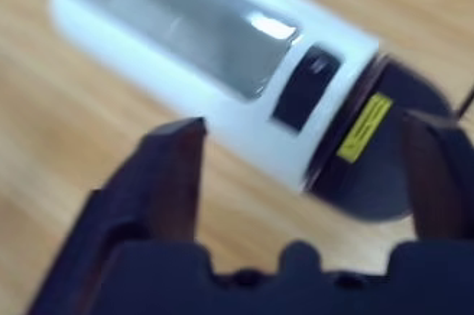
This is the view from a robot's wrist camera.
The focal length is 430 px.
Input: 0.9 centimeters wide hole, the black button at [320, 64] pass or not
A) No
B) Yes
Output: A
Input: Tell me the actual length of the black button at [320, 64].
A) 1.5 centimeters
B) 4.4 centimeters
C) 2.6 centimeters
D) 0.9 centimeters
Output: B
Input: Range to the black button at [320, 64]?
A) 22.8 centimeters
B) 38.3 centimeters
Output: A
